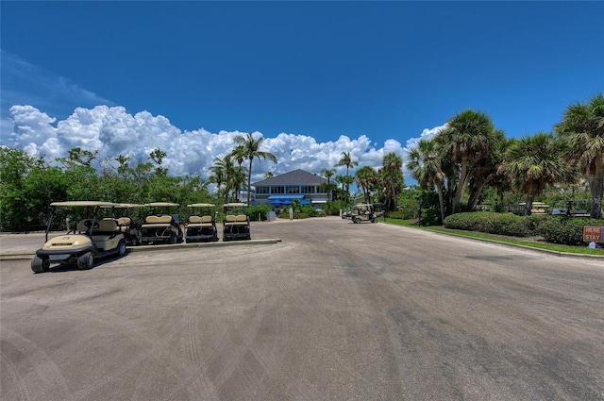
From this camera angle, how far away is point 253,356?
3.57 meters

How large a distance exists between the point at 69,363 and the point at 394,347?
13.1 ft

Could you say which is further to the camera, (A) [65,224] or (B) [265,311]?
(A) [65,224]

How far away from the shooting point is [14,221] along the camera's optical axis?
875 inches

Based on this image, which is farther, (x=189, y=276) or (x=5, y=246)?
(x=5, y=246)

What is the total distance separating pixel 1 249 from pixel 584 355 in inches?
793

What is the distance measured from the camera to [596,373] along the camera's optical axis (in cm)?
312

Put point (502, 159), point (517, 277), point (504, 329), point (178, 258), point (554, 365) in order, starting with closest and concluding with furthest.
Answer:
point (554, 365)
point (504, 329)
point (517, 277)
point (178, 258)
point (502, 159)

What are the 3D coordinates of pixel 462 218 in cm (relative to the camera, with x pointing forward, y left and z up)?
(1978, -1083, -121)

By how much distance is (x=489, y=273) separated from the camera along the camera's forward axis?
7.71m

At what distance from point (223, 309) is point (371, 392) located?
3.19 m

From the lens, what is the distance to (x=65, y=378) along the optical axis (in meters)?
3.24

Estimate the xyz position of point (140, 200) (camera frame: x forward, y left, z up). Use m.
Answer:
(24.17, 13.31, 0.00)

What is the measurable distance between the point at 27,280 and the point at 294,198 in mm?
42265

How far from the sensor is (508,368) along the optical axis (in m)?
3.22

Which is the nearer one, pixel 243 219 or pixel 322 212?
pixel 243 219

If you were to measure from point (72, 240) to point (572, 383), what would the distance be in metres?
11.5

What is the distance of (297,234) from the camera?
746 inches

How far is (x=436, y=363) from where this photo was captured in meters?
3.31

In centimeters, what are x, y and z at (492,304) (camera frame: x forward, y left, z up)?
(526, -340, -186)

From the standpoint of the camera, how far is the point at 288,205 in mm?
50688

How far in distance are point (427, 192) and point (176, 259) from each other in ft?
82.9

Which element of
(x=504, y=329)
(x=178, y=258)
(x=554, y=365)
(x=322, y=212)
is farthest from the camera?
(x=322, y=212)
